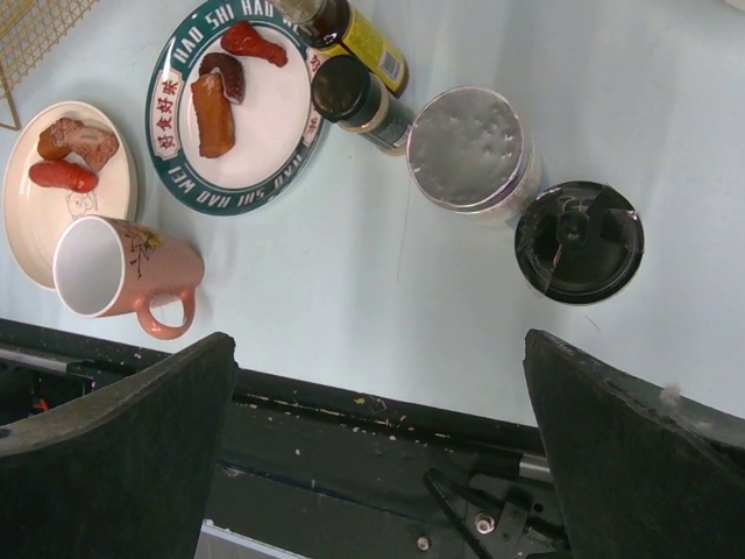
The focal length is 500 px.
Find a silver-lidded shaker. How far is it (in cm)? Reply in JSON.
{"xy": [473, 160], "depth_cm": 22.9}
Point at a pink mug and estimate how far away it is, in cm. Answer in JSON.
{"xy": [123, 264], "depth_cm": 37.9}
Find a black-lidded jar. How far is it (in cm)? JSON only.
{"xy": [353, 99], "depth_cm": 30.3}
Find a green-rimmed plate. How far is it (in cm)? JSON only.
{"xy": [226, 185], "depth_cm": 45.8}
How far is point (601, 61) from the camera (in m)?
0.345
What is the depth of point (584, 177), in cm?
34.8
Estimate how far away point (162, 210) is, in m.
0.501
